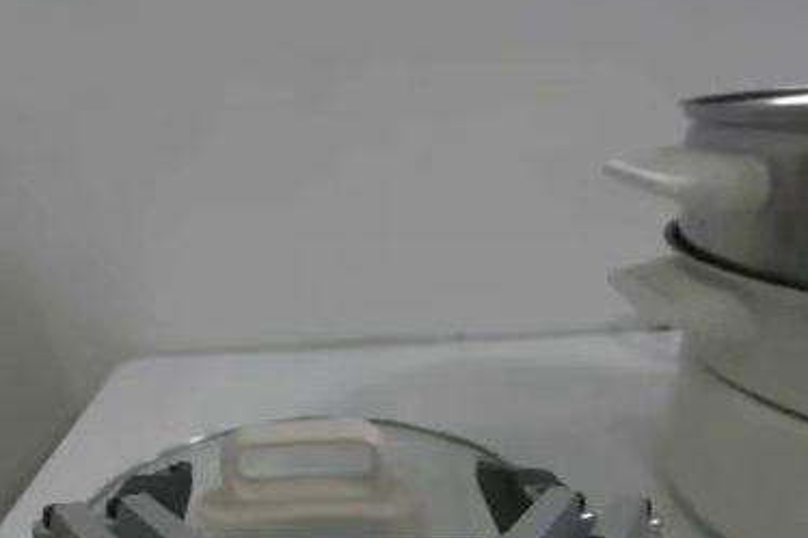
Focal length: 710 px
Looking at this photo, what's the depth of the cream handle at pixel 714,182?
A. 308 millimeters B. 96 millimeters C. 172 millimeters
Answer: A. 308 millimeters
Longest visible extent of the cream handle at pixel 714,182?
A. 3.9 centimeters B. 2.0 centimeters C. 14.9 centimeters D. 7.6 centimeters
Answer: D. 7.6 centimeters
